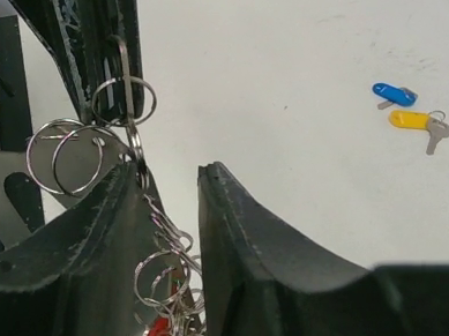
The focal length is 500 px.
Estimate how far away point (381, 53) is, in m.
0.628
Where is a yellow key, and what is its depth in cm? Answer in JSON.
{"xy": [418, 120], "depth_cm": 53.6}
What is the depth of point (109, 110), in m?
0.152
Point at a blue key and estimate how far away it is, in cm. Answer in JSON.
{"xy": [394, 94], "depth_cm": 56.6}
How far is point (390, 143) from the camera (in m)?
0.515
